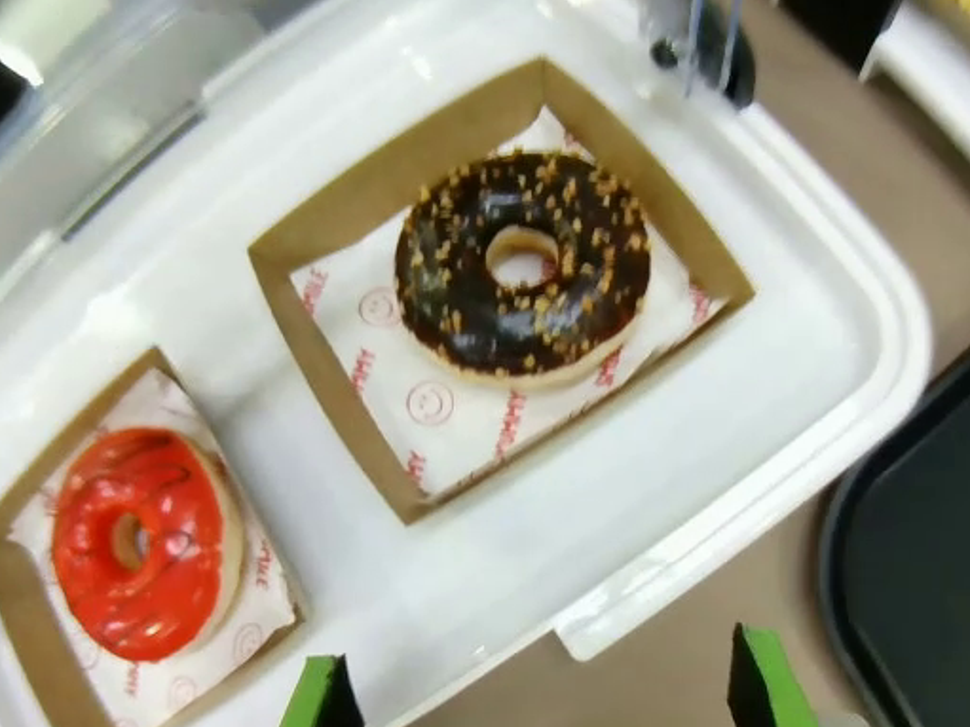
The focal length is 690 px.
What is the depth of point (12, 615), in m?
0.262
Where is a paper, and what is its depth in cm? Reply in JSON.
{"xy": [448, 426], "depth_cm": 25.7}
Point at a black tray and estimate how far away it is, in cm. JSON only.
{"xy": [953, 568], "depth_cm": 22.1}
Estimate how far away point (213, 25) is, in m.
0.255
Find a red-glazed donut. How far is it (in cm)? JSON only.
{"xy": [149, 530], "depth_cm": 23.9}
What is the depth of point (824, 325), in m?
0.236
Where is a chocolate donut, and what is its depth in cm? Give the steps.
Location: (553, 204)
Edge pixels: (395, 269), (648, 269)
Size in the image = 648 - 395 = 253 px
Real size ≈ 8.9 cm
Distance = focal length * real size / size in the image = 690 * 8.9 / 253 = 24.3 cm
